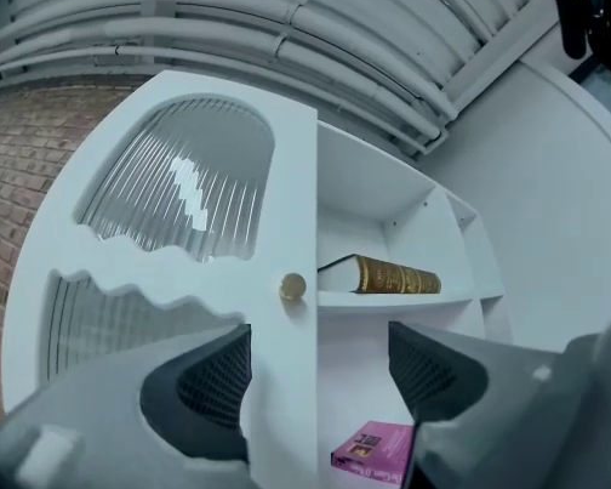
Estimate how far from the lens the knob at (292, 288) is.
I'd say 5.6 in.
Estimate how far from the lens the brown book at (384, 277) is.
I'd say 8.6 in.
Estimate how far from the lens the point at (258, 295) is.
I'd say 5.9 in.
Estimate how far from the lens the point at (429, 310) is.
I'd say 15.8 in.
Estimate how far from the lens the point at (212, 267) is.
I'd say 5.7 in.
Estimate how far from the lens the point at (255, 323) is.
I'd say 5.5 in.
